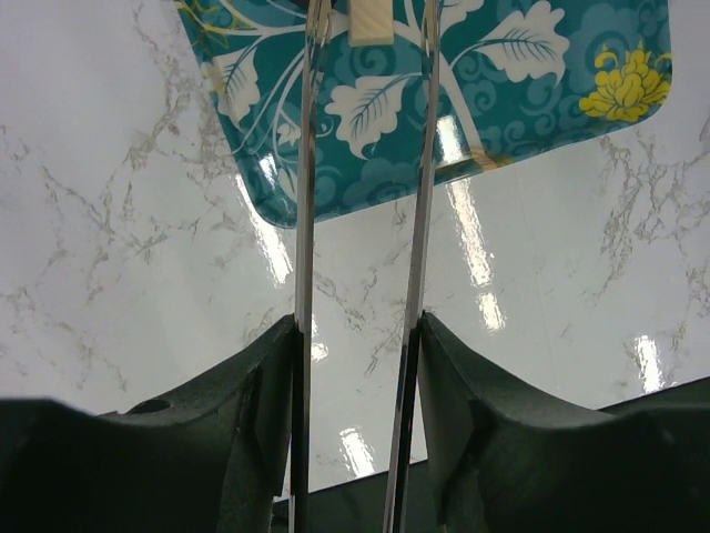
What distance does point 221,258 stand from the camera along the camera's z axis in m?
0.29

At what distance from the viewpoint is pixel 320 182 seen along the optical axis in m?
0.28

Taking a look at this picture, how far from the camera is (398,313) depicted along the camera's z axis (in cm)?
31.4

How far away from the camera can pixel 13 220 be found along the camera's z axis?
0.28 m

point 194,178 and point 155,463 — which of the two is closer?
point 155,463

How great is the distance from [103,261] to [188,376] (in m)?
0.10

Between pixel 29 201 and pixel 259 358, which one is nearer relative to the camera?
pixel 259 358

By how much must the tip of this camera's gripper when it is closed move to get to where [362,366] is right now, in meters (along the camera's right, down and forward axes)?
(0.002, 0.055, 0.177)

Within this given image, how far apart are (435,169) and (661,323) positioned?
21.6 cm

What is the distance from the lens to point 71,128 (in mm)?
266

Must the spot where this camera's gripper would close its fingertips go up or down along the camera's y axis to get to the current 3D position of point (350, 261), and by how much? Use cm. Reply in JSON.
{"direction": "up", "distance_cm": 2.3}

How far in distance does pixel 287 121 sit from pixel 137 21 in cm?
10.2

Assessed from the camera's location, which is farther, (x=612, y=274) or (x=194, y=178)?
(x=612, y=274)

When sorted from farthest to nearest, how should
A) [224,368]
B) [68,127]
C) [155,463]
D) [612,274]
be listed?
1. [612,274]
2. [68,127]
3. [224,368]
4. [155,463]

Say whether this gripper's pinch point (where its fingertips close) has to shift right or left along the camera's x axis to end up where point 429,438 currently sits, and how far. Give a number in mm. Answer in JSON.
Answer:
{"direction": "right", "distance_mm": 21}

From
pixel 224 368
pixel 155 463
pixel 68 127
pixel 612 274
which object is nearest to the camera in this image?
pixel 155 463

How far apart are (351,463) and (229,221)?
0.22 meters

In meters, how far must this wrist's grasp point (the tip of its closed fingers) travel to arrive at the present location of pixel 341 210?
0.14

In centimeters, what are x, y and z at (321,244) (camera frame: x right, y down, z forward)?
(-2.7, -1.6, 29.6)

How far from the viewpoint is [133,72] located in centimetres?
25.8

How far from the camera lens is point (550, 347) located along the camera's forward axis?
329mm

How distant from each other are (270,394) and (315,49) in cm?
22.2

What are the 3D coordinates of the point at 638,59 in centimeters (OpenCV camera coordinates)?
(17.2, -13.0, 26.7)

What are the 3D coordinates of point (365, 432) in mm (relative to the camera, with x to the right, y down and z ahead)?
(3, 130, 345)

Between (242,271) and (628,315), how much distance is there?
286 millimetres

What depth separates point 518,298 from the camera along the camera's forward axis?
1.036ft

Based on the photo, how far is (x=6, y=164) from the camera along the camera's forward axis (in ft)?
0.89
